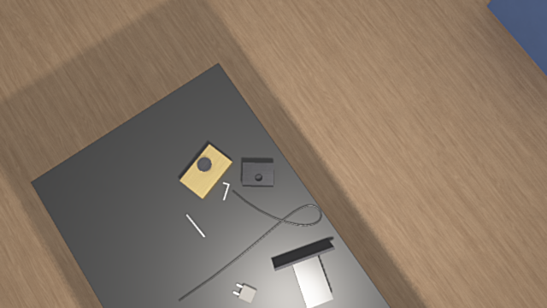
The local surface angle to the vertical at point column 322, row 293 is 90°.
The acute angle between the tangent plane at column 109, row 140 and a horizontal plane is 0°.
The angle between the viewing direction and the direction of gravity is 11°.
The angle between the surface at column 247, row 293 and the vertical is 89°.
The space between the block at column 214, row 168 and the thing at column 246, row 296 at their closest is 0.22 metres.
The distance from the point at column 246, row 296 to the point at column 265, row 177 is 0.29 metres.
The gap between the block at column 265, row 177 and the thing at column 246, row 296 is 0.24 metres.
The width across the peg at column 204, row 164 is 0.04 metres.
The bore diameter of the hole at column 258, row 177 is 0.02 metres.
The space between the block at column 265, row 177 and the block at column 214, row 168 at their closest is 0.03 metres.
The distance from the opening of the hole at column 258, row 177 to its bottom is 0.02 metres.
